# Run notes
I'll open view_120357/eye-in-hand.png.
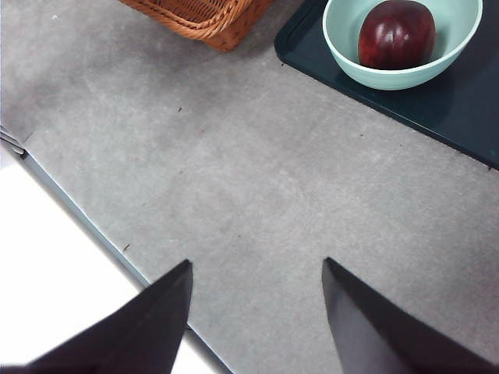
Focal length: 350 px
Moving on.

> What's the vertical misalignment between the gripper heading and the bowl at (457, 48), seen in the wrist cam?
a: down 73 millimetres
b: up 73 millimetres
b
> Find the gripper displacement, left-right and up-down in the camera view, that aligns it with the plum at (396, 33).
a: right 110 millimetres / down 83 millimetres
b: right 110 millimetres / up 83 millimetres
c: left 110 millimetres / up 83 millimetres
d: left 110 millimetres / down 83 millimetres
b
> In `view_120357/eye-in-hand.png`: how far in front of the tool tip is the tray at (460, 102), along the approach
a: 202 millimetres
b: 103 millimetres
a
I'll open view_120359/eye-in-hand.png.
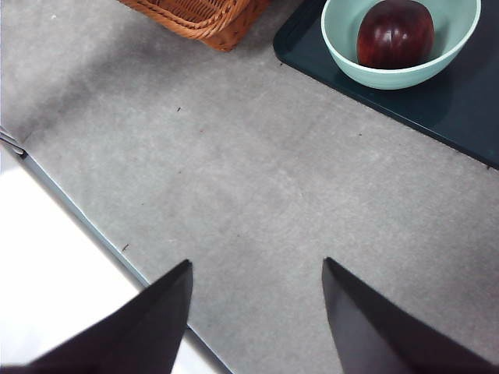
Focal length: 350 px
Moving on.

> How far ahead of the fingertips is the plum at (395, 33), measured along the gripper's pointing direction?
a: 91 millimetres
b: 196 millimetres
b
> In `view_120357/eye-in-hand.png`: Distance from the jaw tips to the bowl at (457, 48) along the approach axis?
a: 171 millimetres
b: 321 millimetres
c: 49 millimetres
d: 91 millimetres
a
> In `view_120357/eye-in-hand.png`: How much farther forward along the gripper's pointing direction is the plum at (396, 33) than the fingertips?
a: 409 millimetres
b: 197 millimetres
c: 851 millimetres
b
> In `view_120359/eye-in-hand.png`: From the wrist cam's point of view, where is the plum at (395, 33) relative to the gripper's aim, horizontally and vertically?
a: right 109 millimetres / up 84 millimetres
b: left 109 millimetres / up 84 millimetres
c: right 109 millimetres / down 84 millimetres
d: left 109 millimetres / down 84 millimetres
a
